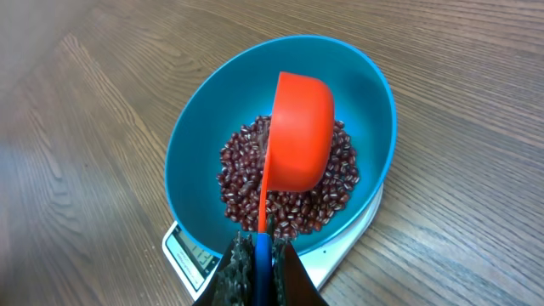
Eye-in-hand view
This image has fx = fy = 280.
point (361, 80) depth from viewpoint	19.1 cm
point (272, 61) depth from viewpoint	23.4 cm
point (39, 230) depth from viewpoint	41.6 cm
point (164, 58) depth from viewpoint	48.1 cm
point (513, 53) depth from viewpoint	24.6 cm
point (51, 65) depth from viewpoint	68.5 cm
